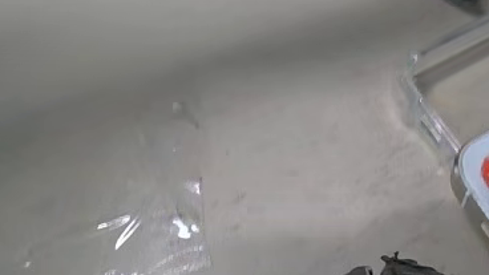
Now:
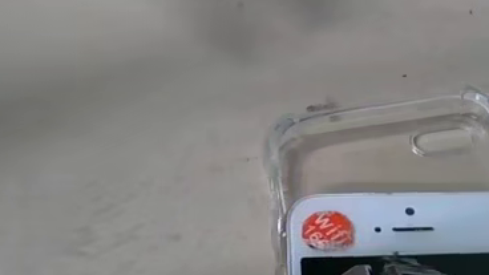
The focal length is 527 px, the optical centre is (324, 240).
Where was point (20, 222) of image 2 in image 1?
[307, 155]
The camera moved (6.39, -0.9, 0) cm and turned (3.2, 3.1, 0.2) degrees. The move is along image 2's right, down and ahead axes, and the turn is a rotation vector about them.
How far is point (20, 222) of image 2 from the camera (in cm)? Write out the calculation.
In image 1: (307, 155)
Lens distortion: small
Corrected for the turn = (307, 155) rotated by (-3.2, -3.1, -0.2) degrees = (278, 185)
Parallax in x = 278 - 20 = 258 px
Pixels from centre = 278 - 324 = -46 px
Depth = (focal length * move right - pixels from centre * move ahead) / parallax = (527 * 6.39 - (-46) * 0) / 258 = (3367.53 - 0) / 258 = 3367.53 / 258 = 13.1 cm
